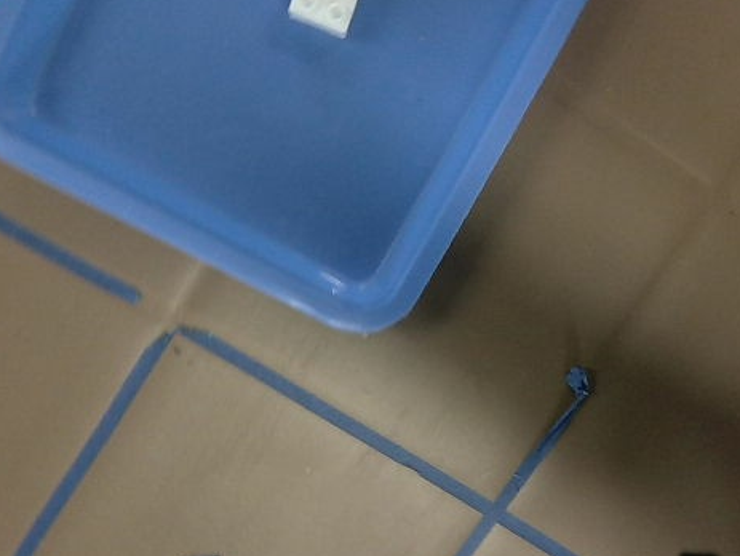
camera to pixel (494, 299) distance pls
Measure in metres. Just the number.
0.450
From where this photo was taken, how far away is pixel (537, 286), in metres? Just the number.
0.450
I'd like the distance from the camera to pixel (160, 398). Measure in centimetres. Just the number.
45.2
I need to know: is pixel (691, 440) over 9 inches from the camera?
yes
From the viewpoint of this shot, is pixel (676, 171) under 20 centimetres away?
no
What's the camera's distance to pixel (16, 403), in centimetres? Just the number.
44.9
